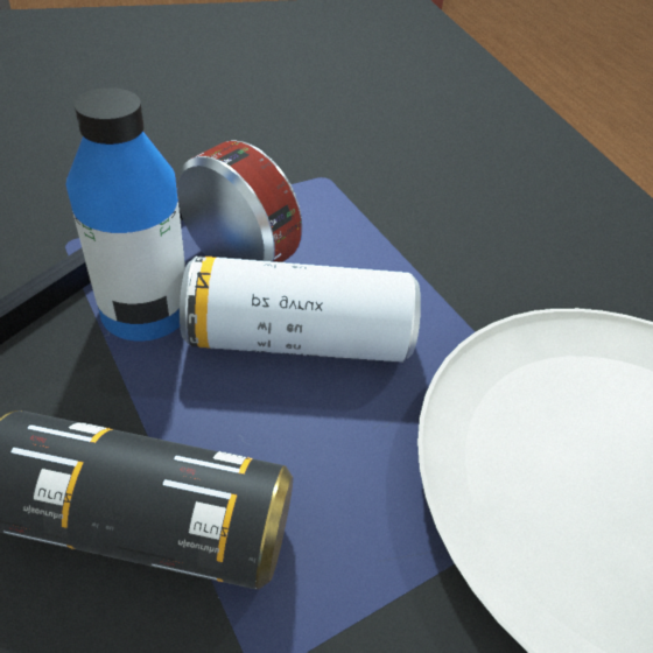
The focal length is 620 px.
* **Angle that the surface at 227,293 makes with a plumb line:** 59 deg
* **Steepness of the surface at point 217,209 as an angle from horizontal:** 90 deg
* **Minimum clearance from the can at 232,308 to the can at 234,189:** 0.6 cm
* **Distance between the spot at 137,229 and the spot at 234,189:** 6.9 cm
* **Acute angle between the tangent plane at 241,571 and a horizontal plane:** 74 deg
